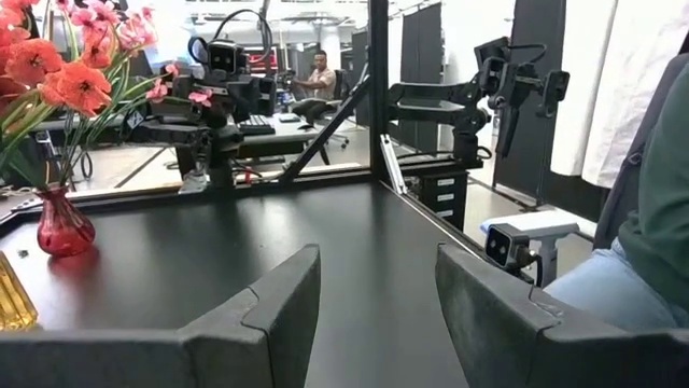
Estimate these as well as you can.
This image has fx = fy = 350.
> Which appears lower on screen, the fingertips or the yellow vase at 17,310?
the yellow vase at 17,310
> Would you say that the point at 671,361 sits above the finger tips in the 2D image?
no
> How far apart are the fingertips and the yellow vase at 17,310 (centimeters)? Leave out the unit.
42.4
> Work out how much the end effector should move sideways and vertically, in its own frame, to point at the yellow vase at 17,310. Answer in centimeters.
left 34.0; down 16.9
